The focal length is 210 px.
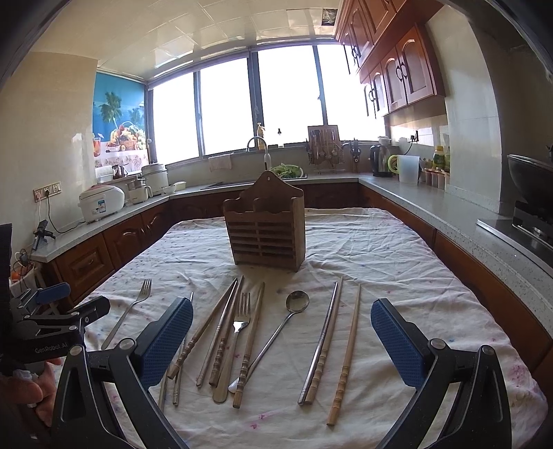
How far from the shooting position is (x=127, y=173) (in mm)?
1615

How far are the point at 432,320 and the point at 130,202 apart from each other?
75.81 inches

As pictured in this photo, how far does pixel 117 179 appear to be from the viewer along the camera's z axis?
144.1 cm

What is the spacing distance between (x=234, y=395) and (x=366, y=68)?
1930 millimetres

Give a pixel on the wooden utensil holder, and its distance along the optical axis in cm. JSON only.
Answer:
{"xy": [265, 232], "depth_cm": 39.8}

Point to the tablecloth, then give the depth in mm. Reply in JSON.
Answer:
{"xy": [380, 256], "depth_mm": 414}

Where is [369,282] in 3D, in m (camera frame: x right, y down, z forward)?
(0.150, 0.076, 0.334)

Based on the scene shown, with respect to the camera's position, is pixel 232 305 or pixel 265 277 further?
pixel 265 277

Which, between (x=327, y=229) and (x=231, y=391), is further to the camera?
(x=327, y=229)

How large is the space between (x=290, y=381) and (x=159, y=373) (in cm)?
16.7

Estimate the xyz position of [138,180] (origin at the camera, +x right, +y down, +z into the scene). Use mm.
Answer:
(-1152, -456, 1395)

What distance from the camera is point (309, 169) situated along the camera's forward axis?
1775 mm

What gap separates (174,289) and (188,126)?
2275 mm

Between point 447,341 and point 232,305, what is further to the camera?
point 232,305

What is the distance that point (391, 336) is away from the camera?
80 millimetres

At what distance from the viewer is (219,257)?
489 mm

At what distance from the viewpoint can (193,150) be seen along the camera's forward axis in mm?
2092

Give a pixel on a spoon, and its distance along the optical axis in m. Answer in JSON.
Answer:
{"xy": [277, 332], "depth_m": 0.259}

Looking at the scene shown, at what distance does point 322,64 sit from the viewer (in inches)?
64.20

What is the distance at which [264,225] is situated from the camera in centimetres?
39.4
